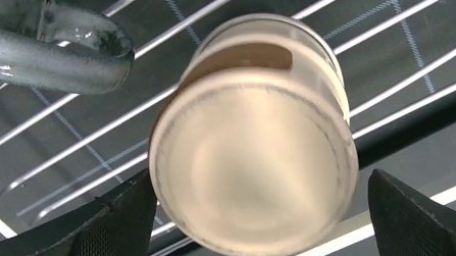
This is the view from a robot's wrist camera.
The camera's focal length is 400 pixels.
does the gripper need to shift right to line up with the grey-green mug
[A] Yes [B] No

[B]

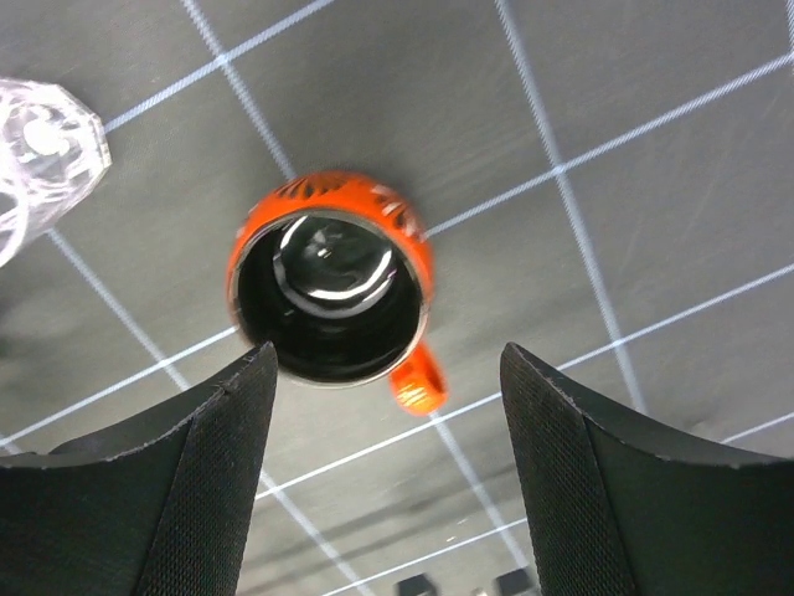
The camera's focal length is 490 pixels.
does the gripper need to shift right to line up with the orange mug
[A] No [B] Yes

[A]

